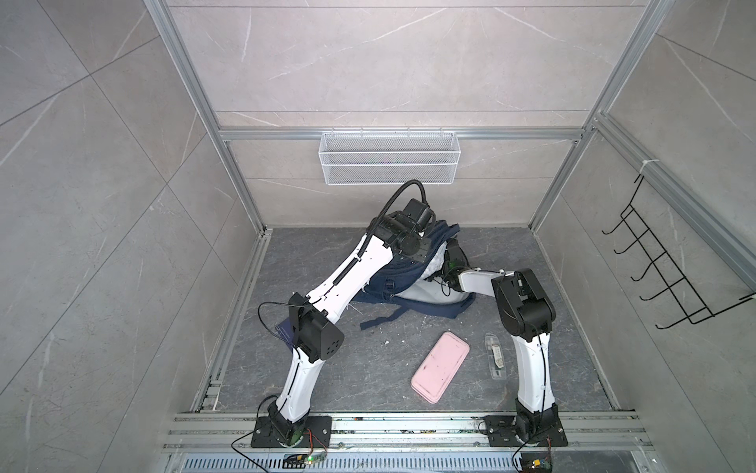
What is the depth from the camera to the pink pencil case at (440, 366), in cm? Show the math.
Edges: (421, 396), (459, 336)
Actual size: about 21.0 cm
Apparent size = sqrt((459 - 421)^2 + (396 - 336)^2) = 71 px
Focal length: about 290 px
Depth = focal length * actual size / apparent size = 290 * 21.0 / 71 = 85.8 cm
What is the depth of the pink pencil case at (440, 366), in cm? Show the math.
Edges: (425, 357), (454, 376)
Actual size: about 9.6 cm
Apparent size = sqrt((454 - 425)^2 + (376 - 357)^2) = 35 px
Depth = focal length * actual size / apparent size = 290 * 9.6 / 35 = 79.5 cm
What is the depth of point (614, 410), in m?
0.827
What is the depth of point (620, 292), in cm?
83.4
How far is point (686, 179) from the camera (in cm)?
64.9
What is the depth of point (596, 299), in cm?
94.5
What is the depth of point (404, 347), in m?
0.902
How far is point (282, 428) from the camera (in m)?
0.640
